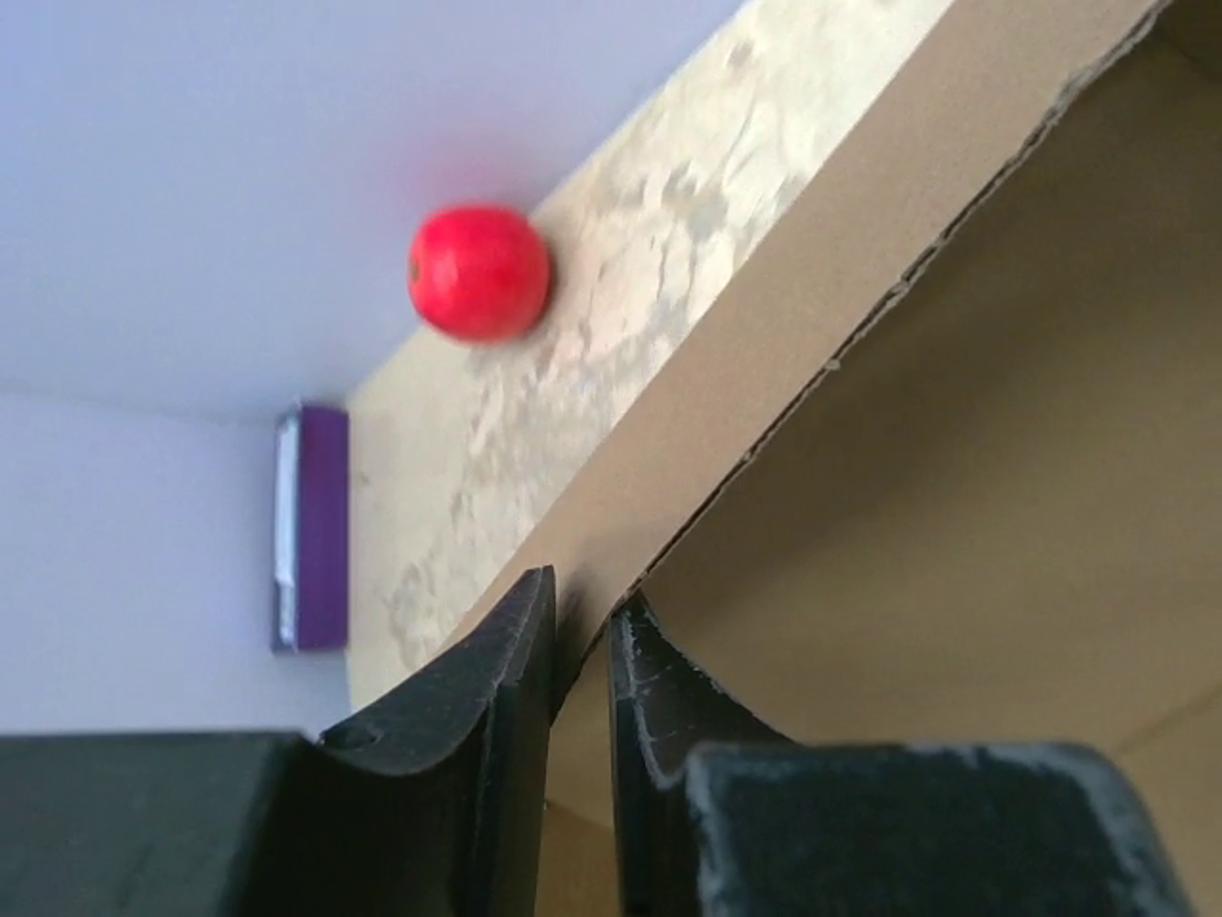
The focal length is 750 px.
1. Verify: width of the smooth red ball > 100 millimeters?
No.
